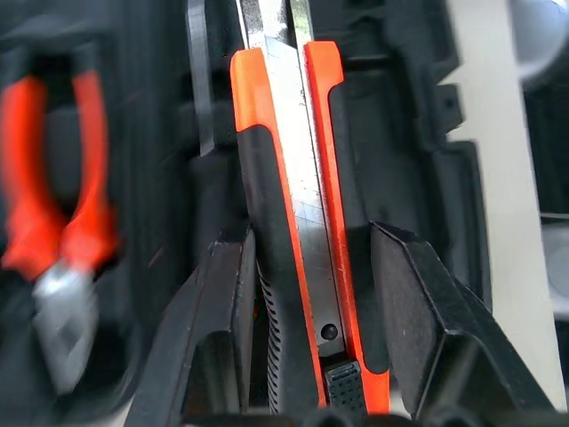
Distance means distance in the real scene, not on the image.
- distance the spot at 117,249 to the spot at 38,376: 5 centimeters
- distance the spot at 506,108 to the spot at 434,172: 6 centimeters
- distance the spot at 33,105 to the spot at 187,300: 12 centimeters
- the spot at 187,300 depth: 7 centimeters
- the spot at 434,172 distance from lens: 16 centimeters
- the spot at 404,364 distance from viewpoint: 7 centimeters
